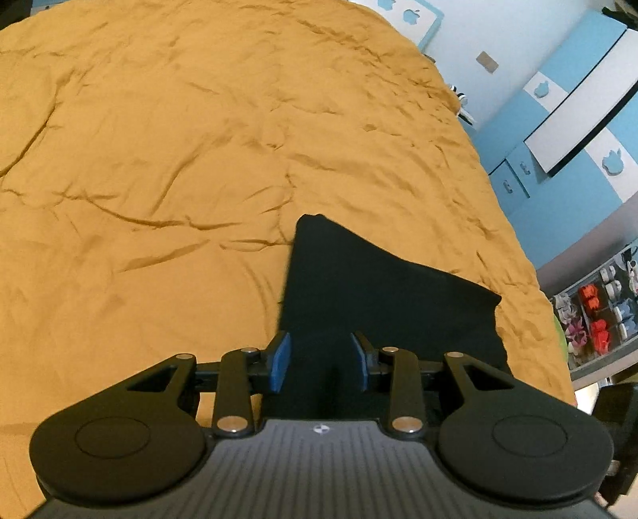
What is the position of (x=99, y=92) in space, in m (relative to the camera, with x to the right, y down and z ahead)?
(-0.295, -0.236, 0.266)

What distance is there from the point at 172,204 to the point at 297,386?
0.195 m

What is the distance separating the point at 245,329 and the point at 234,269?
54 millimetres

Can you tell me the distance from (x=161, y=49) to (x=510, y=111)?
1984 millimetres

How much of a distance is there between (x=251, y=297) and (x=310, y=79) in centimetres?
50.3

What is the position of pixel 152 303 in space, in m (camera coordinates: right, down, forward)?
(-0.123, 0.027, 0.195)

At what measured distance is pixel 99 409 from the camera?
0.177ft

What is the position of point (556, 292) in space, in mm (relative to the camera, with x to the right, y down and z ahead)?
(1402, 147, 1334)

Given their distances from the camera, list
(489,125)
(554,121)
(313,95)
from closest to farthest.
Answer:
(313,95) < (554,121) < (489,125)

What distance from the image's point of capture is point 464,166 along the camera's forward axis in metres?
0.674

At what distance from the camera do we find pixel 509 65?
1.293 metres

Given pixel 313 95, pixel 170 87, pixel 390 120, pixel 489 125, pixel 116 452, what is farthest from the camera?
pixel 489 125

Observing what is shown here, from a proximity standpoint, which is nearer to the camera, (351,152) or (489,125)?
(351,152)

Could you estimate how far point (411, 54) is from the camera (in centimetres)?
102.3

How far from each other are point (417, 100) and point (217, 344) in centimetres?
95.5

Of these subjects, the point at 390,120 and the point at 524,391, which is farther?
the point at 390,120

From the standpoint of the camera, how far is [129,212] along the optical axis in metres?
0.222

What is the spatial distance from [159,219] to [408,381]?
0.242 meters

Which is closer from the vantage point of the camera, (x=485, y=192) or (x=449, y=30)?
(x=485, y=192)

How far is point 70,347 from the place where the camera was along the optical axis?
5.66 inches

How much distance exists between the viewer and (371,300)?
0.253 m

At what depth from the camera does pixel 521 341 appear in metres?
0.360

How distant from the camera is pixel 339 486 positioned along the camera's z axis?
0.045 meters
